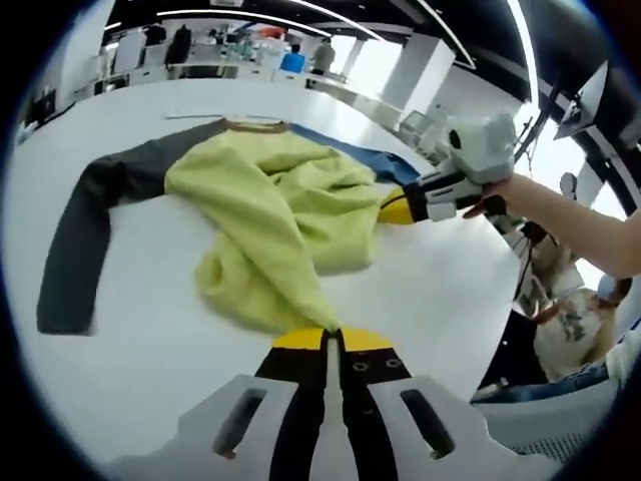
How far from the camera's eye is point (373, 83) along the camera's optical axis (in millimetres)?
3985

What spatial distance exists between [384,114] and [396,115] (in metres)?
0.29

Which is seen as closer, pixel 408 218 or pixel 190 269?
pixel 190 269

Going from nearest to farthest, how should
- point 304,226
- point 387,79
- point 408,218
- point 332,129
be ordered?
point 304,226, point 408,218, point 332,129, point 387,79

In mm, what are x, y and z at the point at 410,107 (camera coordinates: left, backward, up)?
(-1601, -3441, 2558)

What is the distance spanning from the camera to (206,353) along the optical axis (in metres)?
0.10

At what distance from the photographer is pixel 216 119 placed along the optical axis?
32.1 cm

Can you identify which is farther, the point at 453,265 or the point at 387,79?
the point at 387,79

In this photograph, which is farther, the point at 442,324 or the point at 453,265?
the point at 453,265

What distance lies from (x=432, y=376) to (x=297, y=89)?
107.3 centimetres

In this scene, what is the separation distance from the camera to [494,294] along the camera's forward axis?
249mm

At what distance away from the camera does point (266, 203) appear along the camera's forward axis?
0.16m

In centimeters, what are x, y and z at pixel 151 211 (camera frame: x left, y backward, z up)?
(16.4, -14.4, 2.3)

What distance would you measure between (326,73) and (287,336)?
4.72 m

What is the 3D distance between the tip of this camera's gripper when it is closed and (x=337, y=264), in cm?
6.5

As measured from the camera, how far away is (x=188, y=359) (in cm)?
9.0

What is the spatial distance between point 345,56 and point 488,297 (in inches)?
245.17

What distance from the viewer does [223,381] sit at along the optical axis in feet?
0.30

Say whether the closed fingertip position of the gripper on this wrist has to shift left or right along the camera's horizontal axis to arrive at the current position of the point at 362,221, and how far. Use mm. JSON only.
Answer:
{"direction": "right", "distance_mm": 36}

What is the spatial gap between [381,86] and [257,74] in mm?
3392

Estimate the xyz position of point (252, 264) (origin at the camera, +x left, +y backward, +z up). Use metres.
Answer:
(0.054, -0.142, -0.019)

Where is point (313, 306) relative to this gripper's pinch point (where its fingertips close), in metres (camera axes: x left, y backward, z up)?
(0.007, 0.001, 0.009)

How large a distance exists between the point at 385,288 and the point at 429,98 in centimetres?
485.3

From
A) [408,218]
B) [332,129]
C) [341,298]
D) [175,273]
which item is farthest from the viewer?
[332,129]

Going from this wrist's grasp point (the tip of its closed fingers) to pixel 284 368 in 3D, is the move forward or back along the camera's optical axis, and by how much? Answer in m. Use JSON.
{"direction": "back", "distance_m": 0.054}

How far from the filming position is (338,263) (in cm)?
18.3

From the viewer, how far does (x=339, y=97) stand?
2682 mm
